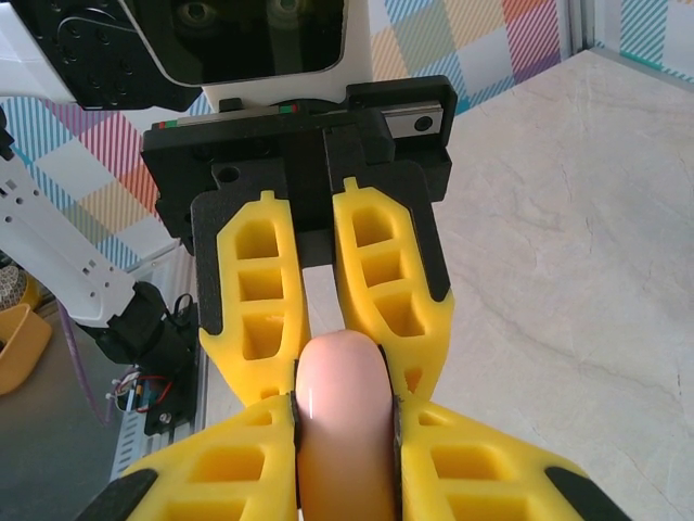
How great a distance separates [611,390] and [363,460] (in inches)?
13.93

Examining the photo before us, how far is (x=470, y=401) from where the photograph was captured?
1.284ft

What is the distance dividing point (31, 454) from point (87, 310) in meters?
0.303

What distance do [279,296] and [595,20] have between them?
32.60 inches

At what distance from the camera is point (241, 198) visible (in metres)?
0.111

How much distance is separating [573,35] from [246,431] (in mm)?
865

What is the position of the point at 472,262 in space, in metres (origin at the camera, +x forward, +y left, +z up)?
(0.496, -0.152, 0.000)

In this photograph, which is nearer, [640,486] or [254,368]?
[254,368]

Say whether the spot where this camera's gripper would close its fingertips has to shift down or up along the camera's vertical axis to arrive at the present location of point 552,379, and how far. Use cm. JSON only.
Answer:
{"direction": "down", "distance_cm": 6.8}

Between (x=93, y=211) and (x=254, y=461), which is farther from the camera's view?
(x=93, y=211)

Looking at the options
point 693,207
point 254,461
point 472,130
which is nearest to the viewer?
point 254,461

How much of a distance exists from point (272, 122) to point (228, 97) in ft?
0.090

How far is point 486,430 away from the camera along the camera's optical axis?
0.240ft

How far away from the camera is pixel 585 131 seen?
0.560 meters

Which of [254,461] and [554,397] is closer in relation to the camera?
[254,461]

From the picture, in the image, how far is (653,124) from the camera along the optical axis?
51.8cm

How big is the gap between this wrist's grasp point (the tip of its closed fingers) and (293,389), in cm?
1.4

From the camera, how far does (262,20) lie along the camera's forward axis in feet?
0.377

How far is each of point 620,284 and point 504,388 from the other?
0.151m

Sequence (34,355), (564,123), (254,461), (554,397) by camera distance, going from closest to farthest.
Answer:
(254,461)
(554,397)
(564,123)
(34,355)

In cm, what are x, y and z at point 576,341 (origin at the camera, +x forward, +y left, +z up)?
(38.6, -21.4, -7.2)

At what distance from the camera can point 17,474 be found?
1.913ft

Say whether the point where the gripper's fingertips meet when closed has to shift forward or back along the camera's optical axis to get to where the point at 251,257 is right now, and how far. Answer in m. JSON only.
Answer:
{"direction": "forward", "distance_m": 0.021}

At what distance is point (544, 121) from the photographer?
60.8 cm

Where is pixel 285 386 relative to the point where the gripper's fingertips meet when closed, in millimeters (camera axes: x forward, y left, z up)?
(4, 14, 7)

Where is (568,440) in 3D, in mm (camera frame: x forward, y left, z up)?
(337, -181, -142)

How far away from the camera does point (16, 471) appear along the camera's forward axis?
0.588 m
